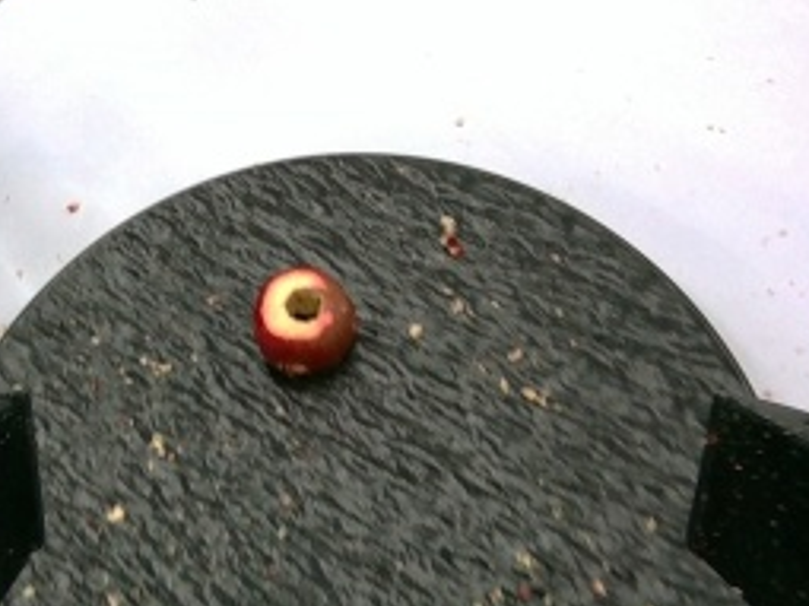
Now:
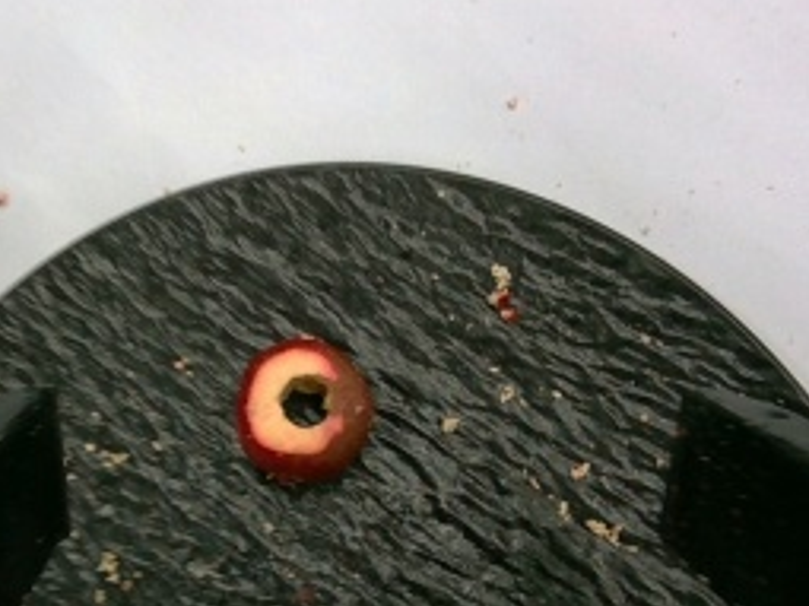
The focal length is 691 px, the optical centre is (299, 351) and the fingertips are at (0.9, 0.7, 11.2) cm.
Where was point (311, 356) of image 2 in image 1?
[309, 275]
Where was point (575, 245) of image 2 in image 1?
[501, 198]
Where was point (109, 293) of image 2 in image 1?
[155, 255]
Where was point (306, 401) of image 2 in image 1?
[305, 306]
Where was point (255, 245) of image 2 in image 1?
[267, 215]
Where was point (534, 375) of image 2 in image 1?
[477, 293]
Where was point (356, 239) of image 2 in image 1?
[341, 207]
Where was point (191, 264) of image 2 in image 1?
[220, 231]
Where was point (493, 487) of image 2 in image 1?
[450, 373]
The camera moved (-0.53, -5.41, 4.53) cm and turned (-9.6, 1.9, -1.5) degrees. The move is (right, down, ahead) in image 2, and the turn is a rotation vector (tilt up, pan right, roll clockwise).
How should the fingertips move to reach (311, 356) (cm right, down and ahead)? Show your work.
In image 1: (309, 275)
Lens distortion: small
Without the rotation = (309, 275) rotated by (9.6, -1.9, 1.5) degrees = (290, 154)
Parallax in y = 154 - 356 = -202 px
Pixels from centre = 154 - 351 = -197 px
Depth = (focal length * move down - pixels from centre * move ahead) / parallax = (691 * (-5.41) - (-197) * 4.53) / (-202) = (-3738.31 - (-892.41)) / (-202) = -2845.9 / (-202) = 14.1 cm
Right of the camera = (x - centre x) * depth / focal length = (311 - 299) * 14.1 / 691 = 0.2 cm
Down from the camera = (y - centre y) * depth / focal length = (356 - 351) * 14.1 / 691 = 0.1 cm
From the fingertips = (right, down, depth) - fingertips = (0.2, 0.1, 14.1) - (0.9, 0.7, 11.2) = (-0.7, -0.6, 2.9) cm
Is that point where the fingertips would close? no
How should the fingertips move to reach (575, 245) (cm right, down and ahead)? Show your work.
In image 1: (501, 198)
Lens distortion: small
Without the rotation = (501, 198) rotated by (9.6, -1.9, 1.5) degrees = (492, 78)
Parallax in y = 78 - 245 = -167 px
Pixels from centre = 78 - 351 = -273 px
Depth = (focal length * move down - pixels from centre * move ahead) / parallax = (691 * (-5.41) - (-273) * 4.53) / (-167) = (-3738.31 - (-1236.69)) / (-167) = -2501.62 / (-167) = 15.0 cm
Right of the camera = (x - centre x) * depth / focal length = (575 - 299) * 15.0 / 691 = 6.0 cm
Down from the camera = (y - centre y) * depth / focal length = (245 - 351) * 15.0 / 691 = -2.3 cm
From the fingertips = (right, down, depth) - fingertips = (6.0, -2.3, 15.0) - (0.9, 0.7, 11.2) = (5.1, -3.0, 3.8) cm
Is that point where the fingertips would close? no
